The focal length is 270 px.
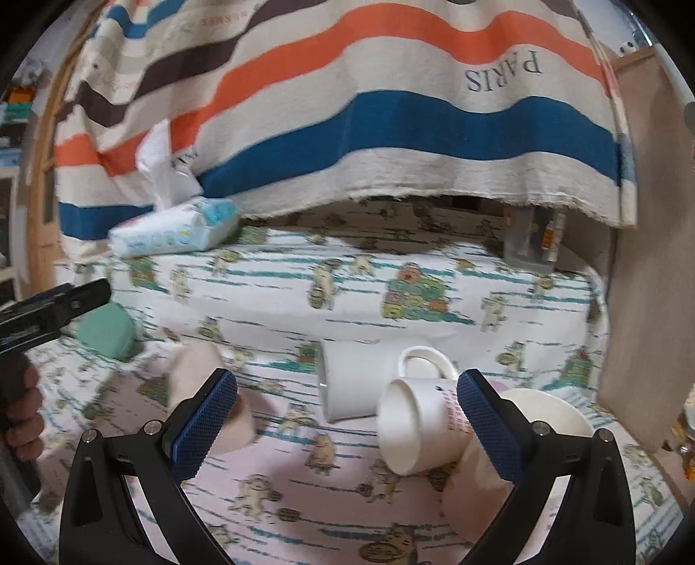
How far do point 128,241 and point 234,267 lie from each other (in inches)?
7.65

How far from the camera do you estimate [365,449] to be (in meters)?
0.20

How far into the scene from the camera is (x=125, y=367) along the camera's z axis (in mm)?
272

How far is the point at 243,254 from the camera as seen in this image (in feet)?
0.98

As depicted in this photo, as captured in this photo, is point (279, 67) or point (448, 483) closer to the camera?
point (448, 483)

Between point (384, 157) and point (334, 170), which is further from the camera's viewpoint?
point (334, 170)

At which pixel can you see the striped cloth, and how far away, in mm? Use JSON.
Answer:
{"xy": [391, 109], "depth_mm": 207}

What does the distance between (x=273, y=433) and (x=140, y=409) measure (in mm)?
162

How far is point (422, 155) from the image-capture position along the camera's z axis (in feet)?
0.74

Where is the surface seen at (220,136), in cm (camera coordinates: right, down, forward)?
(-18.8, -23.2, 31.4)

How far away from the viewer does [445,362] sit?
226 mm

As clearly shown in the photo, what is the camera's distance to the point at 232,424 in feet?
0.62

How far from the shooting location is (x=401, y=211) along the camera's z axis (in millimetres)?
418

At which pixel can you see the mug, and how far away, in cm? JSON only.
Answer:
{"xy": [424, 428], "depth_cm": 15.2}

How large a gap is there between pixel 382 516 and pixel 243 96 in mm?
485

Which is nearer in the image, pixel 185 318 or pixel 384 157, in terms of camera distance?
pixel 384 157

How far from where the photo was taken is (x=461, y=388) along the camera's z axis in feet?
0.34

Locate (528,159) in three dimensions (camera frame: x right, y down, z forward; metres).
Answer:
(0.183, -0.134, 0.199)

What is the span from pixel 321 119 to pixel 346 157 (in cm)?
8.4
